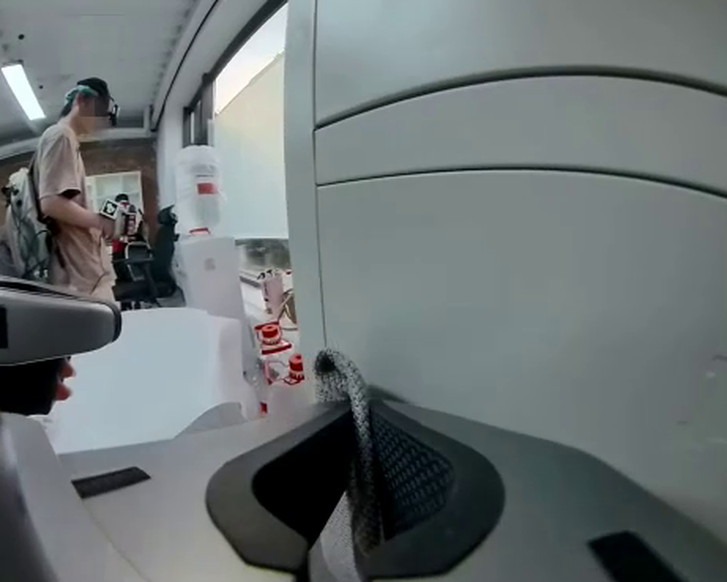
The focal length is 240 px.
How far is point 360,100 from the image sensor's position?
8.7 centimetres

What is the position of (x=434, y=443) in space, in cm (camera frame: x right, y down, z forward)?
(2.1, 4.7, 6.4)

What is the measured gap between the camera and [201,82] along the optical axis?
193.4cm

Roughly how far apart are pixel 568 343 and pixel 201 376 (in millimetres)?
417

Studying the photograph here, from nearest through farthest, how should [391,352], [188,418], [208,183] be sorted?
[391,352] < [188,418] < [208,183]

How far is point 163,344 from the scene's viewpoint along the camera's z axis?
39.0 centimetres

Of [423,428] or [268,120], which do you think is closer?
[423,428]

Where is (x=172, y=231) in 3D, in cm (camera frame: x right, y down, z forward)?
(-181.2, -55.3, 187.5)

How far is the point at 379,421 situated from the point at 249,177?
2.030 metres

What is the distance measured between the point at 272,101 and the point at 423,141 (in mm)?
1795

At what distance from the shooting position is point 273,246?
1.671 metres

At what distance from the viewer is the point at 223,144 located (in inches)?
73.97

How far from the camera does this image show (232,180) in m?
1.883

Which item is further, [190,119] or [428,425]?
[190,119]

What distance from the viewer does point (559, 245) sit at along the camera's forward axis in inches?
2.31

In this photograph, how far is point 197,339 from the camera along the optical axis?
0.415 meters

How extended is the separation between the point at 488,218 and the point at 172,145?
13.203 feet

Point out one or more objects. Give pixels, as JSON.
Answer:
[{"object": "person", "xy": [63, 208]}, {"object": "cloth", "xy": [366, 477]}]
